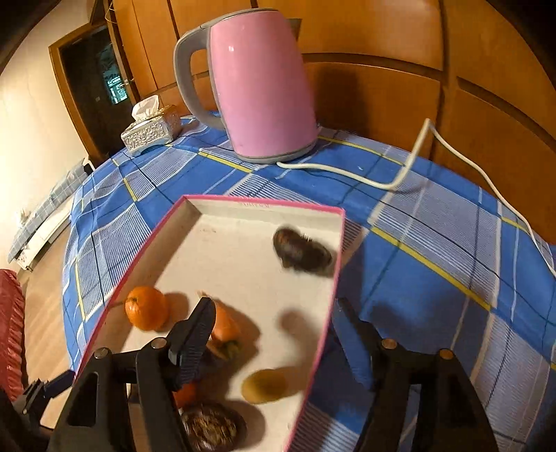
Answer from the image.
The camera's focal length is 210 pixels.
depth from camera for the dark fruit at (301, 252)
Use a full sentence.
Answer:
The depth of the dark fruit at (301, 252) is 6.3 inches.
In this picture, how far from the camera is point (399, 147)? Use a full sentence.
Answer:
The estimated depth of point (399, 147) from the camera is 12.0 inches.
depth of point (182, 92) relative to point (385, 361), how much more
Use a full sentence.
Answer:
Relative to the camera, point (182, 92) is deeper than point (385, 361) by 7.1 inches.
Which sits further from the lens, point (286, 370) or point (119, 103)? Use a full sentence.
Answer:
In terms of distance to the camera, between point (119, 103) and point (286, 370) the larger belongs to point (119, 103).
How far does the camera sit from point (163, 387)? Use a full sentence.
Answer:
The depth of point (163, 387) is 2.0 inches.
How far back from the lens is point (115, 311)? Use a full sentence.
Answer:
Relative to the camera, point (115, 311) sits at a depth of 6.2 inches.
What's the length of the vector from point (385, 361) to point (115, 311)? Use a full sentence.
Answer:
The Euclidean distance from point (385, 361) to point (115, 311) measures 8.6 inches.
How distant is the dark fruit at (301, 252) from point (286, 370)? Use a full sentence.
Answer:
The distance of point (286, 370) from the dark fruit at (301, 252) is about 3.5 inches.
